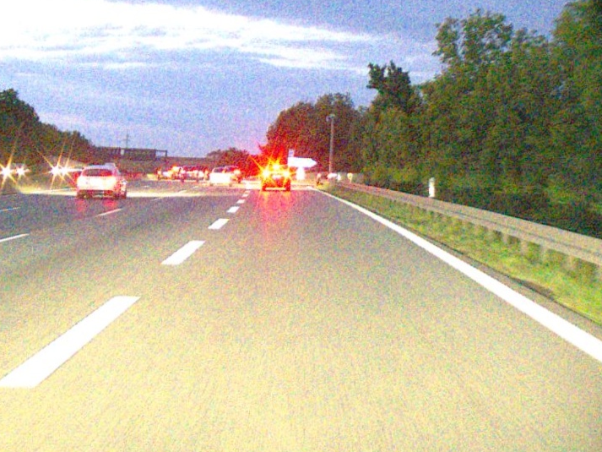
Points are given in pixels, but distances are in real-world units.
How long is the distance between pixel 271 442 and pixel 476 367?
3189 millimetres

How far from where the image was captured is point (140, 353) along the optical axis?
37.3 ft

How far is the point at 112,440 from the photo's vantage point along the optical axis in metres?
7.80

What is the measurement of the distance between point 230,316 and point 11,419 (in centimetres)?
593

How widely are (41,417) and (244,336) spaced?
13.6 feet

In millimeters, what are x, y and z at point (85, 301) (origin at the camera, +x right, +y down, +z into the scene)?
(-2451, 812, 15692)

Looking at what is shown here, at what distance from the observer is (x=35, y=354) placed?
11253 mm

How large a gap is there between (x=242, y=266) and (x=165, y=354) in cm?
1003

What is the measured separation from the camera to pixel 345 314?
14410 millimetres

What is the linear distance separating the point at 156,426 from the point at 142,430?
14 cm

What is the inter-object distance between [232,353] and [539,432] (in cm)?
385

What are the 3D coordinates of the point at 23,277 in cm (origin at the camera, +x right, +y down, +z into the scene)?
(-376, 67, 1868)

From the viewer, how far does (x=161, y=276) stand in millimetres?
19292

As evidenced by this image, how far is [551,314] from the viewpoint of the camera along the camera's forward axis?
14.5 m

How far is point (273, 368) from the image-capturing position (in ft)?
34.4

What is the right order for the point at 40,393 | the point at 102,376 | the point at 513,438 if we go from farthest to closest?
the point at 102,376 → the point at 40,393 → the point at 513,438

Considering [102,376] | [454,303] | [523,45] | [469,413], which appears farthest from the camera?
[523,45]

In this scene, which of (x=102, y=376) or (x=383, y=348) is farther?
(x=383, y=348)

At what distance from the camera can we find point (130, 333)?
41.9ft

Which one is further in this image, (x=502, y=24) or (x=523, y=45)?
(x=502, y=24)

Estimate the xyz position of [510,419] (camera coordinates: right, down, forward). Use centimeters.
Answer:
(129, 114, 843)

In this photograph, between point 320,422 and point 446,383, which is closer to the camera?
point 320,422

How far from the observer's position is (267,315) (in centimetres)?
1431
